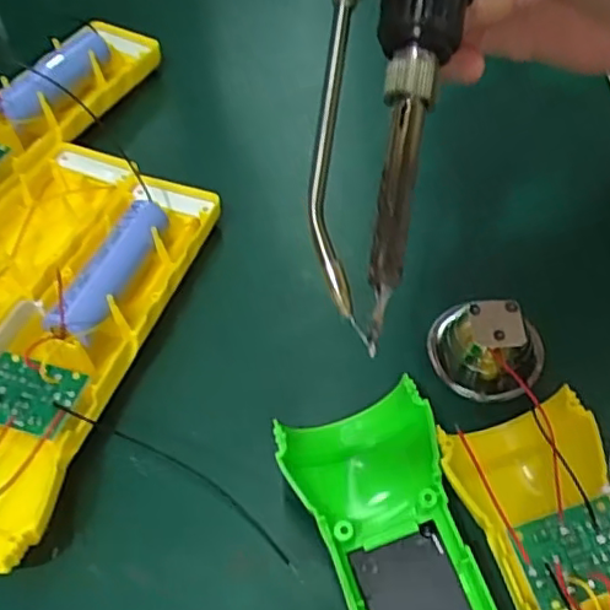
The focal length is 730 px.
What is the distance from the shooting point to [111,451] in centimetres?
26.5

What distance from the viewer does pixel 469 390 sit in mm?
272

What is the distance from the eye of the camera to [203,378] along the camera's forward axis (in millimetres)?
282

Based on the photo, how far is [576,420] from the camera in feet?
0.781

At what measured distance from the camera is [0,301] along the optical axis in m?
0.298

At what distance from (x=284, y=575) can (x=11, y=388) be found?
114 mm

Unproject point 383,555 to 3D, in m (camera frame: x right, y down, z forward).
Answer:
(0.025, 0.081, 0.232)

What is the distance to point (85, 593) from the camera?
24.9cm

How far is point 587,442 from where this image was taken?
233 mm

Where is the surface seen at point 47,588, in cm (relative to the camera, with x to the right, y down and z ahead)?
(-8.5, 9.4, 24.7)

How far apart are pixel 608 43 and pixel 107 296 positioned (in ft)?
0.618

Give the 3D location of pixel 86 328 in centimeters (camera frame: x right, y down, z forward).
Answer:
(-7.7, 0.8, 26.1)

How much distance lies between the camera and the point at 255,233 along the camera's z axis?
0.332 meters

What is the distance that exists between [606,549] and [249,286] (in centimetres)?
17.6

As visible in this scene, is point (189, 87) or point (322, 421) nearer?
point (322, 421)

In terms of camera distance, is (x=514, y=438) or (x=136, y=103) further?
(x=136, y=103)

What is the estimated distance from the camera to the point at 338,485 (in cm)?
25.0

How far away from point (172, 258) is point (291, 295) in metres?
0.054

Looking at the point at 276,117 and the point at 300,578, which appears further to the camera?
the point at 276,117

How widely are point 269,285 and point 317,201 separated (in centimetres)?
16.4

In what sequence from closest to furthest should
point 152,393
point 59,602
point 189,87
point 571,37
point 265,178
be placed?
point 571,37, point 59,602, point 152,393, point 265,178, point 189,87

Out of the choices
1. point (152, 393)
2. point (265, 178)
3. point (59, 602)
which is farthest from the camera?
point (265, 178)

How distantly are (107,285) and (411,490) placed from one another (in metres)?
0.133
